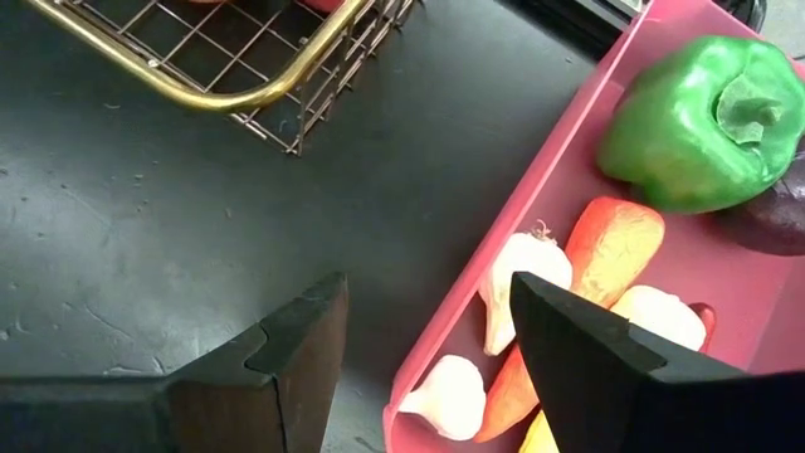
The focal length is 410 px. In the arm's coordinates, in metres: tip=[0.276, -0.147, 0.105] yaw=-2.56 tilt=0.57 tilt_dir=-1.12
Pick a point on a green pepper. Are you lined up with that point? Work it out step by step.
Green pepper: pixel (702, 134)
Going straight down, the gripper lands at: (402, 303)
Gap right in the picture ≈ 0.125 m
Gap up in the picture ≈ 0.071 m
Picture right, in the arm's axes = (cos(yaw), sin(yaw)) = (cos(-2.56), sin(-2.56)) = (-0.836, -0.549)
Picture up, in the arm's axes = (-sin(yaw), cos(yaw)) = (0.549, -0.836)
Move = gap right × picture right + gap up × picture up = 0.125 × (-0.836, -0.549) + 0.071 × (0.549, -0.836) = (-0.066, -0.128) m
Goal = tip + move = (0.276, -0.147) + (-0.066, -0.128) = (0.210, -0.275) m
Length of the move = √((-0.066)² + (-0.128)²) = 0.144 m
Lined up (within 0.02 m)? 0.144 ≥ 0.02, so no
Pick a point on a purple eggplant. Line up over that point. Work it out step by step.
Purple eggplant: pixel (761, 224)
Going straight down, the gripper lands at: (402, 303)
Gap right in the picture ≈ 0.178 m
Gap up in the picture ≈ 0.038 m
Picture right, in the arm's axes = (cos(yaw), sin(yaw)) = (cos(-2.56), sin(-2.56)) = (-0.836, -0.549)
Picture up, in the arm's axes = (-sin(yaw), cos(yaw)) = (0.549, -0.836)
Move = gap right × picture right + gap up × picture up = 0.178 × (-0.836, -0.549) + 0.038 × (0.549, -0.836) = (-0.128, -0.129) m
Goal = tip + move = (0.276, -0.147) + (-0.128, -0.129) = (0.148, -0.276) m
Length of the move = √((-0.128)² + (-0.129)²) = 0.182 m
Lined up to begin with (within 0.02 m)? 0.182 ≥ 0.02, so no
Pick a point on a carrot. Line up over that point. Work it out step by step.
Carrot: pixel (619, 230)
Going straight down, the gripper lands at: (402, 303)
Gap right in the picture ≈ 0.104 m
Gap up in the picture ≈ 0.035 m
Picture right, in the arm's axes = (cos(yaw), sin(yaw)) = (cos(-2.56), sin(-2.56)) = (-0.836, -0.549)
Picture up, in the arm's axes = (-sin(yaw), cos(yaw)) = (0.549, -0.836)
Move = gap right × picture right + gap up × picture up = 0.104 × (-0.836, -0.549) + 0.035 × (0.549, -0.836) = (-0.068, -0.086) m
Goal = tip + move = (0.276, -0.147) + (-0.068, -0.086) = (0.208, -0.233) m
Length of the move = √((-0.068)² + (-0.086)²) = 0.110 m
Lined up to begin with (within 0.02 m)? 0.110 ≥ 0.02, so no
